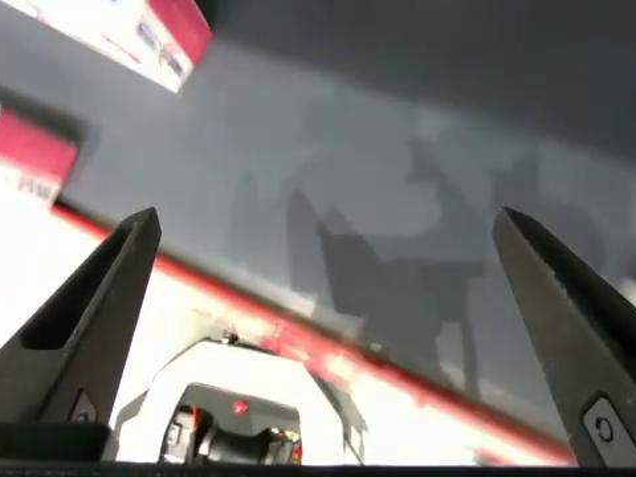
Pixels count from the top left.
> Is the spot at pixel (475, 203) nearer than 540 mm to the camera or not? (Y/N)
Y
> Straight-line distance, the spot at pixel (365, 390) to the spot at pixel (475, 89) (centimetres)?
16.9 cm
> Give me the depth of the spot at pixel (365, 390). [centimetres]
Close to 22.5 cm.
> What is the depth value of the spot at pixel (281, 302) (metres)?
Depth: 0.237 m.
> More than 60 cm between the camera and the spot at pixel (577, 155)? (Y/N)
N
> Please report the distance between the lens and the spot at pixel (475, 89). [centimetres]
Close to 23.9 cm.
